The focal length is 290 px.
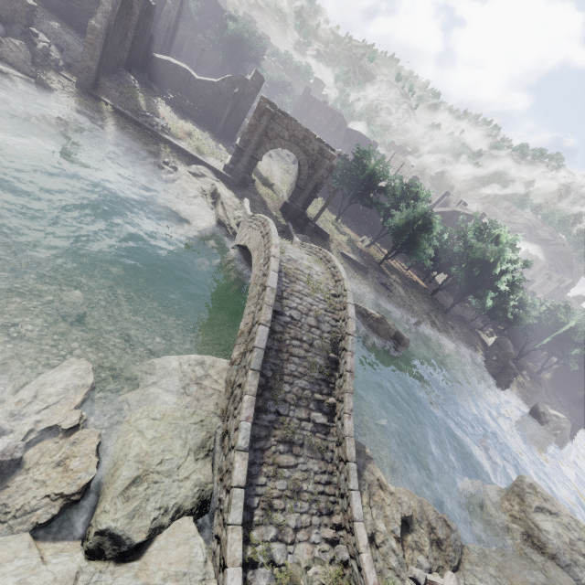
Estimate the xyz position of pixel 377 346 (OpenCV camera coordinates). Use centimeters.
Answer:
(642, 413, 2222)

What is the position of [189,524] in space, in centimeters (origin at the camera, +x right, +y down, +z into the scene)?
(-223, 503, 636)

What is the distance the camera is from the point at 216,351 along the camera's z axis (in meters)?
12.4

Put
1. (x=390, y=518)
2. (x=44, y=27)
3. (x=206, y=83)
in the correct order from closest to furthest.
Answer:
(x=390, y=518) → (x=44, y=27) → (x=206, y=83)

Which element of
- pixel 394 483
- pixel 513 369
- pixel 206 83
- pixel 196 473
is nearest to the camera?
pixel 196 473

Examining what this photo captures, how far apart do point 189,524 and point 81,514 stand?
2.18 m

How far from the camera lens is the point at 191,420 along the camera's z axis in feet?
26.9

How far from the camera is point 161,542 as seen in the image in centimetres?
586

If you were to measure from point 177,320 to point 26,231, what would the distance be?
21.8 ft

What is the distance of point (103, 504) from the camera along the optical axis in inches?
226

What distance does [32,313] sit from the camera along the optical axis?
9.01m

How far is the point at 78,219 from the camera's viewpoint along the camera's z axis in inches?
535

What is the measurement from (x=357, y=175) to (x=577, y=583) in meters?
33.4

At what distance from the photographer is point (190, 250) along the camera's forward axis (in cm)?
1677

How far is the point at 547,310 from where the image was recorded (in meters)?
46.2

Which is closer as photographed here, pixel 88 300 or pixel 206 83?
pixel 88 300

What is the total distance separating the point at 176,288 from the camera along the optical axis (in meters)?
14.1

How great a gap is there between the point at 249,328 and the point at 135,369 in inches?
153

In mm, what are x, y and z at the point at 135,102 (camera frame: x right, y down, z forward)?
(-11841, -14326, 22094)

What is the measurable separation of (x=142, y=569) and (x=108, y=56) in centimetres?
2958

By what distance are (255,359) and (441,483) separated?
15.4 meters

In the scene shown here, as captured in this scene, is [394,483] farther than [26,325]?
Yes
